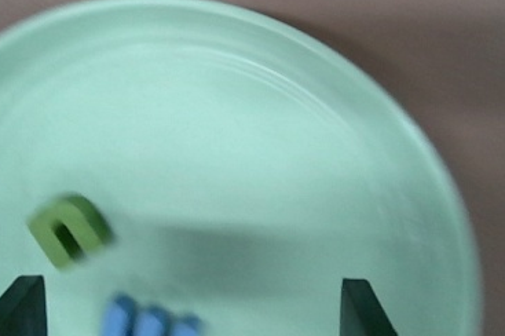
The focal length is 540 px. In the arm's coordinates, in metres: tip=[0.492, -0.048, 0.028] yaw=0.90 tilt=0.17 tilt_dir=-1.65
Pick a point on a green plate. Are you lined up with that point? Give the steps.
Green plate: pixel (253, 171)
Going straight down, the gripper lands at: (210, 262)
Error right in the picture ≈ 0.016 m
Error up in the picture ≈ 0.036 m
Picture right, in the arm's axes = (cos(yaw), sin(yaw)) = (cos(0.90), sin(0.90)) = (0.622, 0.783)
Picture up, in the arm's axes = (-sin(yaw), cos(yaw)) = (-0.783, 0.622)
Move = error right × picture right + error up × picture up = 0.016 × (0.622, 0.783) + 0.036 × (-0.783, 0.622) = (-0.018, 0.035) m
Target = tip + move = (0.492, -0.048) + (-0.018, 0.035) = (0.474, -0.013) m
Distance to move = √((-0.018)² + 0.035²) = 0.039 m
Lined up (within 0.02 m)? 0.039 ≥ 0.02, so no
